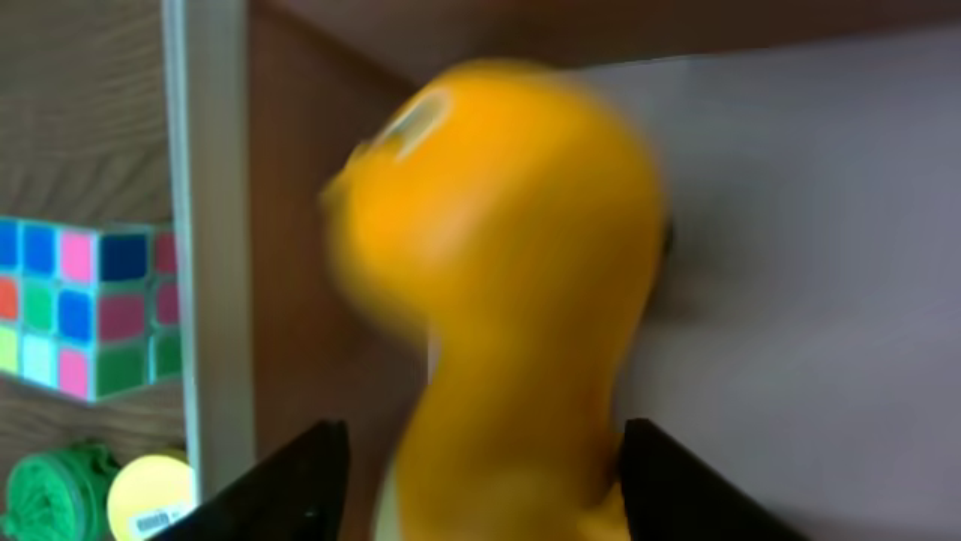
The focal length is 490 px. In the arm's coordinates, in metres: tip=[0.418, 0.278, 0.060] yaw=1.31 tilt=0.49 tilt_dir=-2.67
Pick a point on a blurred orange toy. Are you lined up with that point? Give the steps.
Blurred orange toy: pixel (511, 256)
Spot straight below the gripper: (475, 447)
Error right in the picture ≈ 0.009 m
Error up in the picture ≈ 0.037 m
Picture right, in the arm's axes = (cos(yaw), sin(yaw)) = (cos(1.31), sin(1.31)) = (0.258, 0.966)
Picture up, in the arm's axes = (-sin(yaw), cos(yaw)) = (-0.966, 0.258)
Move = error right × picture right + error up × picture up = 0.009 × (0.258, 0.966) + 0.037 × (-0.966, 0.258) = (-0.033, 0.018) m
Target = tip + move = (0.418, 0.278) + (-0.033, 0.018) = (0.385, 0.296) m
Distance to move = √((-0.033)² + 0.018²) = 0.038 m
Lined up (within 0.02 m)? 0.038 ≥ 0.02, so no
